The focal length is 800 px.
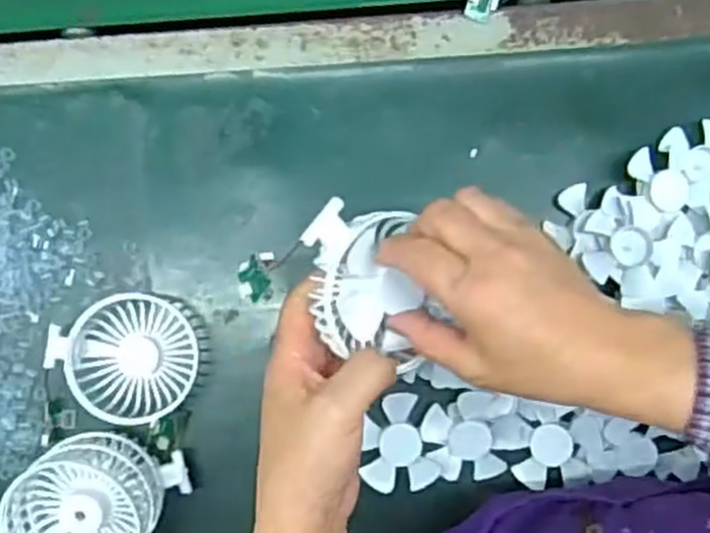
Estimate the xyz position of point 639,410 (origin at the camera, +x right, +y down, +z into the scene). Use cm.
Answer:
(13.8, 6.9, 37.7)

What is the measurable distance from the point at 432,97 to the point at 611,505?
32.1cm

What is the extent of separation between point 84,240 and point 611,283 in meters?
0.391

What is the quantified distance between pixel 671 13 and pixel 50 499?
0.582 meters

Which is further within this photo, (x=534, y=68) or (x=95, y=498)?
(x=534, y=68)

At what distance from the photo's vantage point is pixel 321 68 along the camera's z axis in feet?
2.001

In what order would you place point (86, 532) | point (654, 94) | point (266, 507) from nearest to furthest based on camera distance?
point (266, 507), point (86, 532), point (654, 94)

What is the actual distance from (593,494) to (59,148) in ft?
1.473

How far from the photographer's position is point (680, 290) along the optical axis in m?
0.581

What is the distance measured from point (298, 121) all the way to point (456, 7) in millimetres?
151

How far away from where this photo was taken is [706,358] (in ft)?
1.219

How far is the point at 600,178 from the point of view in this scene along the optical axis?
60.5 cm

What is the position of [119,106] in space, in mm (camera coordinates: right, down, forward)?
(-174, -120, 615)

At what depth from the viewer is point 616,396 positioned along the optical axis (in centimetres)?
37.6

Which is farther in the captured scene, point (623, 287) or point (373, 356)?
point (623, 287)

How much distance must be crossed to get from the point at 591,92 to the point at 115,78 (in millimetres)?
364

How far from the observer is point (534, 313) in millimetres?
376

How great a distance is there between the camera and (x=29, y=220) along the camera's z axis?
60.5cm

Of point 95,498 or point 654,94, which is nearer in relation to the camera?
point 95,498

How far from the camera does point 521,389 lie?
1.285 feet

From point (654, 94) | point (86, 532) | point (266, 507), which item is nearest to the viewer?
point (266, 507)

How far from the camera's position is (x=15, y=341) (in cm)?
60.5

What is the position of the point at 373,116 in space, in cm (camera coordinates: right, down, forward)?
(1.6, -11.5, 61.4)
